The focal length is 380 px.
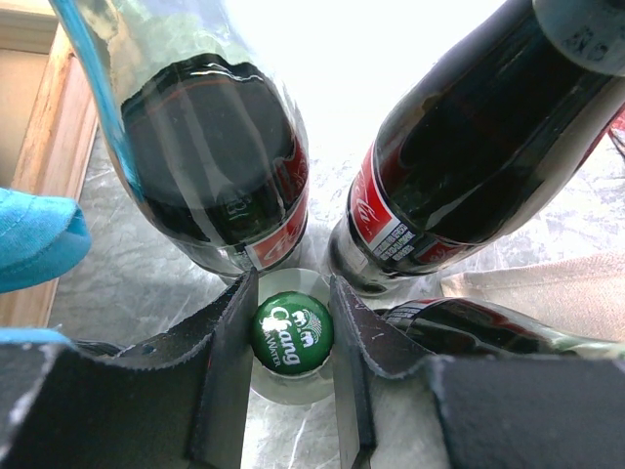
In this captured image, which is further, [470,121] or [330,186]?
[330,186]

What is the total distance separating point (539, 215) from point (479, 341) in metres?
0.262

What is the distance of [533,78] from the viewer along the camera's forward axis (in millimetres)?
77

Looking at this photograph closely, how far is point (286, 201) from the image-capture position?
119mm

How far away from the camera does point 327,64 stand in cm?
34.3

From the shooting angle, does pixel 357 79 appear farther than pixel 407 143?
Yes

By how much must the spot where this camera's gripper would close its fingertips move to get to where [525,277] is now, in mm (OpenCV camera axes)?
(119, 4, 51)

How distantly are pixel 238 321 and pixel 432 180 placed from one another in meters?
0.069

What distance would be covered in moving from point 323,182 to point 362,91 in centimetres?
9.4

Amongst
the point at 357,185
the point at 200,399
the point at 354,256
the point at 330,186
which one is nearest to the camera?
the point at 200,399

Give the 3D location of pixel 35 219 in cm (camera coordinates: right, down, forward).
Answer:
(-8.4, -0.5, 11.5)

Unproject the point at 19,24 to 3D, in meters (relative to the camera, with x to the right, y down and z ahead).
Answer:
(-0.225, -0.163, 0.292)

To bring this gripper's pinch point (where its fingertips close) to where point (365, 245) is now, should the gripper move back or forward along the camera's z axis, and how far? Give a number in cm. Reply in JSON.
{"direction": "forward", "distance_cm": 2.8}

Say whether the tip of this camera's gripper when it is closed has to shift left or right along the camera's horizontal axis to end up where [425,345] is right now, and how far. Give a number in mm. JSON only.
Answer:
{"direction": "right", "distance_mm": 44}

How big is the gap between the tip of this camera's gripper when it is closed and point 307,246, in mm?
152

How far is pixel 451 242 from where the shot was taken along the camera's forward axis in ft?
0.432

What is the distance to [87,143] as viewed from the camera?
0.991 ft

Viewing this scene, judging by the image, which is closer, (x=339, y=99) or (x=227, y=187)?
(x=227, y=187)

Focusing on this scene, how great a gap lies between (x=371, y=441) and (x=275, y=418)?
0.751 ft

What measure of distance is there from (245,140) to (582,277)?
0.155 m

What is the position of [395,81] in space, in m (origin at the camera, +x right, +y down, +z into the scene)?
(0.075, -0.140, 0.342)

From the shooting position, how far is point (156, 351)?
0.075 m

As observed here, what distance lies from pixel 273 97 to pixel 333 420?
24.4cm

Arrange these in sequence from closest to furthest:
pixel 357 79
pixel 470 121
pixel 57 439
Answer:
1. pixel 57 439
2. pixel 470 121
3. pixel 357 79

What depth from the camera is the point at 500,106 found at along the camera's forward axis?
8.5 centimetres

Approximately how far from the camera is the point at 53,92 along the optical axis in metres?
0.263

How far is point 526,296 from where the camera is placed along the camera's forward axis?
0.207 metres
